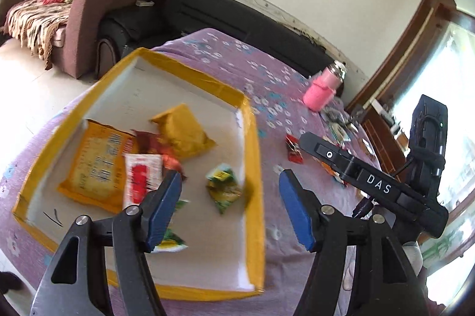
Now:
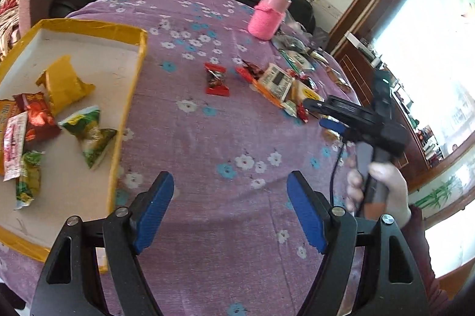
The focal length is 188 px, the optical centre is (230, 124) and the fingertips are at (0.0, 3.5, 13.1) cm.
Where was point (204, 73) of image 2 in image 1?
[284, 142]
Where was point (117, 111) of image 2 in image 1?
[237, 169]
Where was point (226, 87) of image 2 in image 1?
[300, 156]
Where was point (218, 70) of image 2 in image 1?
[294, 141]
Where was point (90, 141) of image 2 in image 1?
[230, 195]
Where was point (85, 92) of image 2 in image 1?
[206, 146]
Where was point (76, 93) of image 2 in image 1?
[200, 146]
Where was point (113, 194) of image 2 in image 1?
[263, 244]
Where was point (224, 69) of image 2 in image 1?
[297, 140]
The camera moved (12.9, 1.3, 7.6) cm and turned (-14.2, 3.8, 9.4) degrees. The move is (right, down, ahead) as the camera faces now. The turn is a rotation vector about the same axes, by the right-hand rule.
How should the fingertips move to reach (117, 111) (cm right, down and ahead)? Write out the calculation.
Match in image 1: (237, 169)
Lens distortion: too large to triangulate
Depth ~ 19.7 cm
Right of the camera ~ -13.6 cm
Down from the camera ~ -1.5 cm
From the fingertips = (right, down, depth) - fingertips = (-13.6, -1.5, 19.7) - (0.0, 3.5, 13.1) = (-13.6, -5.0, 6.6) cm
If I closed now, would that point be between the fingertips? no
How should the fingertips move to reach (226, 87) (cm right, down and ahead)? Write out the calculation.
Match in image 1: (300, 156)
Lens distortion: too large to triangulate
Depth ~ 29.5 cm
Right of the camera = (x - centre x) * depth / focal length = (226 - 230) * 29.5 / 188 = -0.6 cm
Down from the camera = (y - centre y) * depth / focal length = (87 - 124) * 29.5 / 188 = -5.8 cm
From the fingertips = (right, down, depth) - fingertips = (-0.6, -5.8, 29.5) - (0.0, 3.5, 13.1) = (-0.6, -9.3, 16.4) cm
If I closed now, would that point be between the fingertips? no
